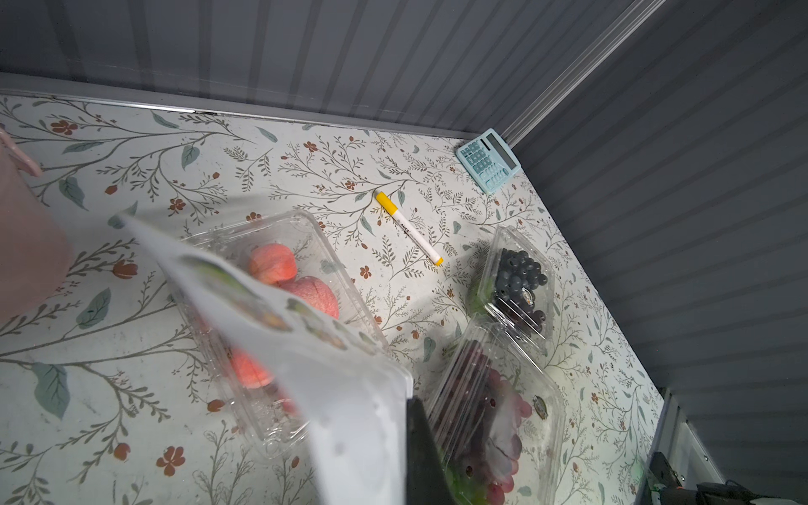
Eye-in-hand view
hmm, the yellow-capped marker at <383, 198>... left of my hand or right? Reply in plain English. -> To grasp the yellow-capped marker at <383, 198>, the jaws have to slide left.
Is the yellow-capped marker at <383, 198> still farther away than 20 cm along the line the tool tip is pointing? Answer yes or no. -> Yes.
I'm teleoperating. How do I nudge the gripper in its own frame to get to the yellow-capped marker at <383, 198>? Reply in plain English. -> Measured from the fingertips in the tool frame, the yellow-capped marker at <383, 198> lies 3.1 cm left, 4.0 cm down and 35.8 cm forward.
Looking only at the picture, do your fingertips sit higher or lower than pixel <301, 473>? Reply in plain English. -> The fingertips are higher in the picture.
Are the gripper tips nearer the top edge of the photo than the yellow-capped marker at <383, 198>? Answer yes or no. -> No.
